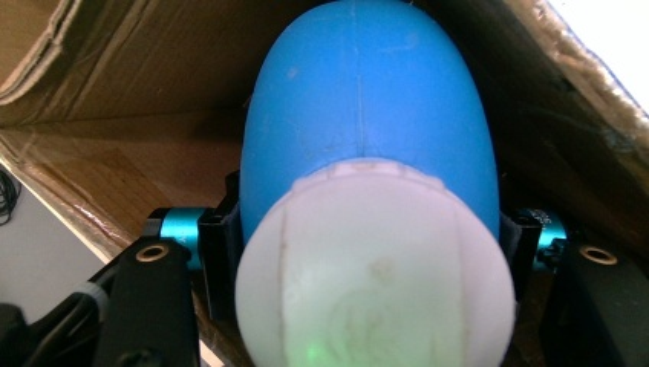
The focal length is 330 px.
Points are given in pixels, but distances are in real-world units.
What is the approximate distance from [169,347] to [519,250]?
0.08m

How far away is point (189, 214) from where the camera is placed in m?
0.08

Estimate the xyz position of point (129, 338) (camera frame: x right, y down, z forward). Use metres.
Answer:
(-0.031, 0.025, 0.052)

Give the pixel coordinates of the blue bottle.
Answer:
[368,129]

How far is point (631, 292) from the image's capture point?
2.41 inches

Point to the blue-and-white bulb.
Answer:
(368, 153)

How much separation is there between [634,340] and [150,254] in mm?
90

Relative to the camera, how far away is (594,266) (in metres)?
0.07

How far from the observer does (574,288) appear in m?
0.07

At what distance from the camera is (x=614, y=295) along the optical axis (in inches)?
2.37

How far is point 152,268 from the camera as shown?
66 mm

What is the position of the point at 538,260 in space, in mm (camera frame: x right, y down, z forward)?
(51, 19, 80)

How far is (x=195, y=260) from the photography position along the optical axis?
0.08 metres

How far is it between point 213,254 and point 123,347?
0.096 ft

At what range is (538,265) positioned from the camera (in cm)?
8.0
